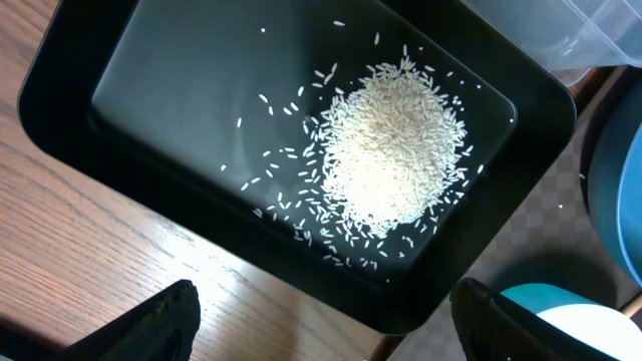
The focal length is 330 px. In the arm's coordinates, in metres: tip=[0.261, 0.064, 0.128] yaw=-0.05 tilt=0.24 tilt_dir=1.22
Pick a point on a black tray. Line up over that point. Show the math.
Black tray: pixel (132, 119)
Going straight down, the gripper lands at: (308, 186)
Offset right in the image ≈ -0.113 m
Offset up in the image ≈ 0.045 m
Image right, in the arm's axes = (cos(yaw), sin(yaw)) = (cos(-0.05), sin(-0.05)) = (0.999, -0.050)
Image up, in the arm's axes = (-sin(yaw), cos(yaw)) = (0.050, 0.999)
Move = offset right × image right + offset up × image up = -0.113 × (0.999, -0.050) + 0.045 × (0.050, 0.999) = (-0.111, 0.051) m
New position = tip + move = (0.261, 0.064) + (-0.111, 0.051) = (0.150, 0.115) m
Distance to move = √((-0.111)² + 0.051²) = 0.122 m
Lined up before the move (within 0.02 m)? 0.122 ≥ 0.02, so no
